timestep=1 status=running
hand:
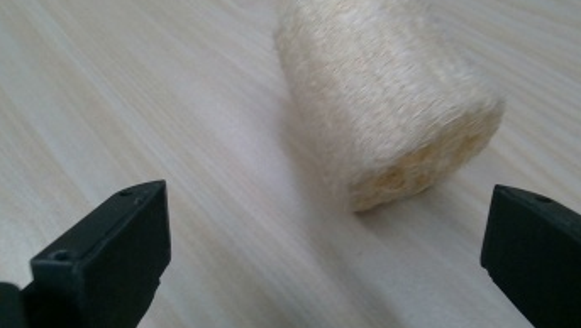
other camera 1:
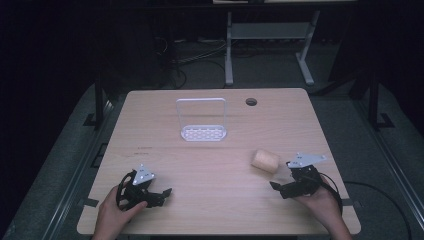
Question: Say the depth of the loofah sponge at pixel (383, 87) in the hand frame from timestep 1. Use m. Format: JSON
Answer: {"result_m": 0.109}

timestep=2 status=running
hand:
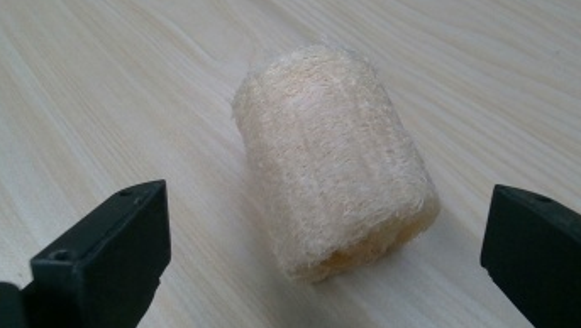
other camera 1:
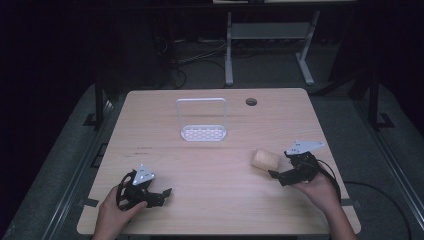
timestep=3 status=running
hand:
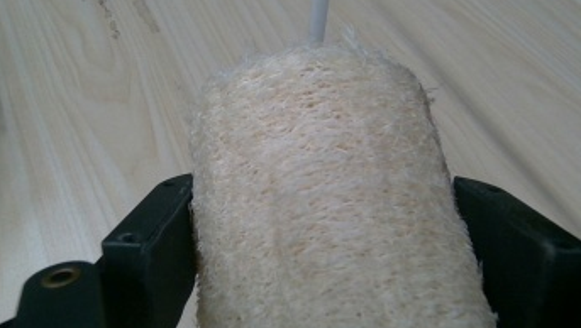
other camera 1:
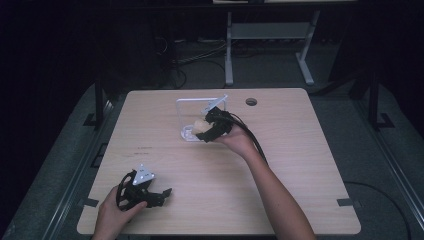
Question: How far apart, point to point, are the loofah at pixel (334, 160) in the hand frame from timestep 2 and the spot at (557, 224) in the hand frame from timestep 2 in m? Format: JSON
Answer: {"result_m": 0.060}

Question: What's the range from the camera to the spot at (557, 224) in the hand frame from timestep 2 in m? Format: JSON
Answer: {"result_m": 0.070}

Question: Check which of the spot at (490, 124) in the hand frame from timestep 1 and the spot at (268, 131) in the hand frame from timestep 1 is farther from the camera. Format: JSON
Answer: {"result": "spot at (268, 131) in the hand frame from timestep 1"}

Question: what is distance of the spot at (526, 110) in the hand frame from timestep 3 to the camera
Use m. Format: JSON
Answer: {"result_m": 0.237}

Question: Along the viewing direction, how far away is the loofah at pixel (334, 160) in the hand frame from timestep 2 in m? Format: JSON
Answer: {"result_m": 0.114}

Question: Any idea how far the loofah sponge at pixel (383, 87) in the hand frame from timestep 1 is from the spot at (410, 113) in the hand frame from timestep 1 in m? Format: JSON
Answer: {"result_m": 0.013}

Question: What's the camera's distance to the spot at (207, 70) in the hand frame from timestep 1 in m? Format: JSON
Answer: {"result_m": 0.186}

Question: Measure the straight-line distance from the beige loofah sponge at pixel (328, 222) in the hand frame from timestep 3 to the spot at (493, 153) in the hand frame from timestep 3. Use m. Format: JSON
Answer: {"result_m": 0.195}

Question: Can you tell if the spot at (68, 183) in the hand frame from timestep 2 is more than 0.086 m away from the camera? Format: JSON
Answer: {"result": true}

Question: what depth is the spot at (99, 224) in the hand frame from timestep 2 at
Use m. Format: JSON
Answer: {"result_m": 0.069}

